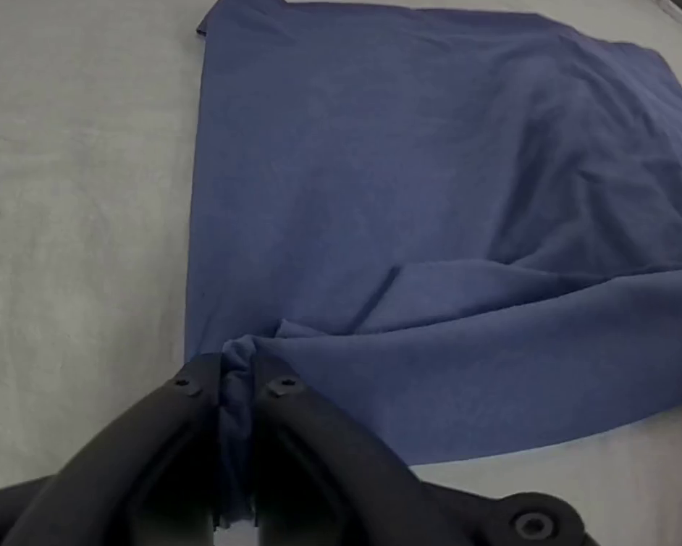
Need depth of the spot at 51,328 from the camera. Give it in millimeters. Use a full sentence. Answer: The spot at 51,328 sits 129 mm from the camera.
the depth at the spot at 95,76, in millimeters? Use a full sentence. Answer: The estimated depth of the spot at 95,76 from the camera is 217 mm.
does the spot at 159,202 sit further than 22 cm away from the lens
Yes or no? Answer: no
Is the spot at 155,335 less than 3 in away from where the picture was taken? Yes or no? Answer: no
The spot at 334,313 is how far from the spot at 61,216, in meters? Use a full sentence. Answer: A straight line from the spot at 61,216 to the spot at 334,313 would be 0.128 m long.
